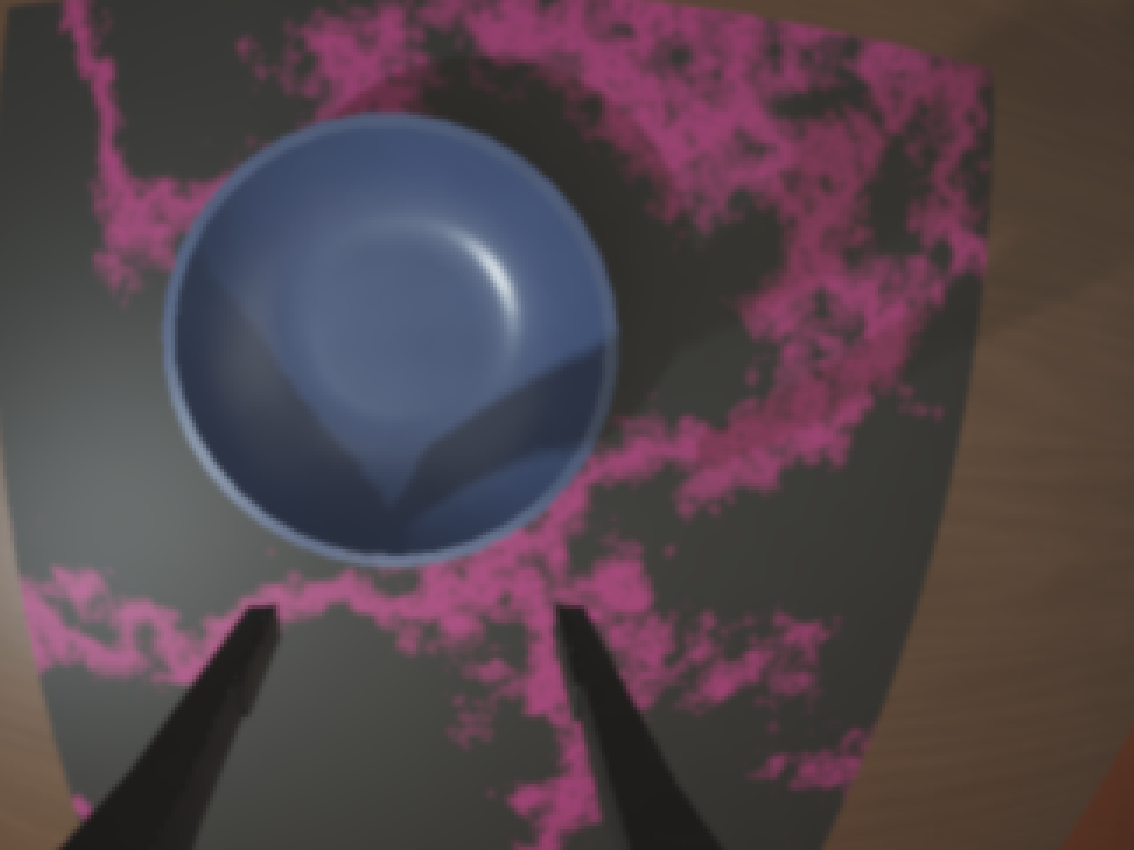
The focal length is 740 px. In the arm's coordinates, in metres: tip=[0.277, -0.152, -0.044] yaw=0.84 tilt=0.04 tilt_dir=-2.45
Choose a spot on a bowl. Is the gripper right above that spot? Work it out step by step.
Bowl: pixel (390, 341)
Where the gripper would land: (431, 533)
Gap right in the image ≈ -0.009 m
Gap up in the image ≈ 0.055 m
Image right, in the arm's axes = (cos(yaw), sin(yaw)) = (cos(0.84), sin(0.84)) = (0.667, 0.745)
Image up, in the arm's axes = (-sin(yaw), cos(yaw)) = (-0.745, 0.667)
Move = gap right · image right + gap up · image up = -0.009 · (0.667, 0.745) + 0.055 · (-0.745, 0.667) = (-0.047, 0.030) m
New position = tip + move = (0.277, -0.152) + (-0.047, 0.030) = (0.230, -0.122) m
Length of the move = √((-0.047)² + 0.030²) = 0.056 m
Lined up (within 0.02 m)? 0.056 ≥ 0.02, so no
